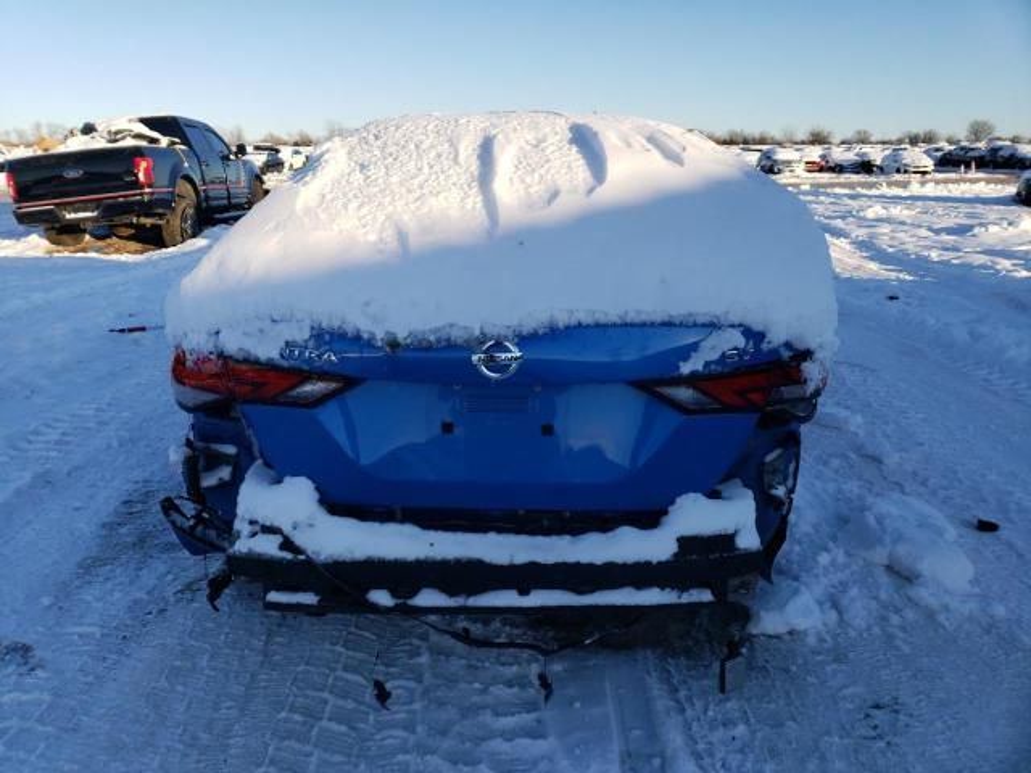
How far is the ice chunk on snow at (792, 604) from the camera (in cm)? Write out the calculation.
Edges: (752, 613), (825, 613)
Physical size ≈ 25.2 cm
Size in the image = 825 - 752 = 73 px
Focal length ≈ 820 px
Depth = focal length * physical size / size in the image = 820 * 25.2 / 73 = 283.1 cm
